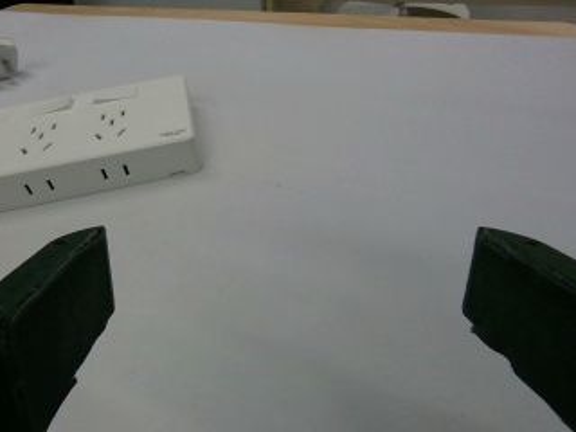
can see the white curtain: no
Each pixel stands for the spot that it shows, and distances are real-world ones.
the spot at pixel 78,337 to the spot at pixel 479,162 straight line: 0.216 meters
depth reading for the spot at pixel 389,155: 0.232 meters
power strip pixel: 24,150
